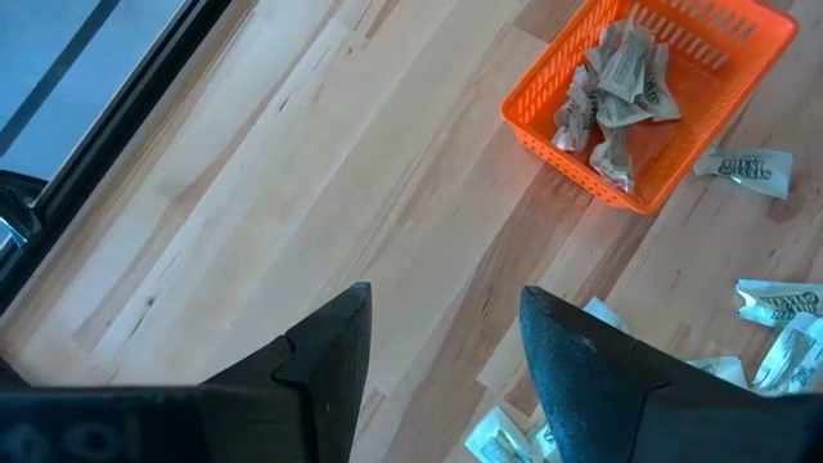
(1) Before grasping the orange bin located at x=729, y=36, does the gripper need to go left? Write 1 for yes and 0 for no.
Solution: 0
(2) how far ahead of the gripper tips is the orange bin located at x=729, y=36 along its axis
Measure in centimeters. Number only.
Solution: 21.1
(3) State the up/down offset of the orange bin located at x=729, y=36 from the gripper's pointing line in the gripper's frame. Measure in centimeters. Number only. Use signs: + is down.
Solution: -8.6
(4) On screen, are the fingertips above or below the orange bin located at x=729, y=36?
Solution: below
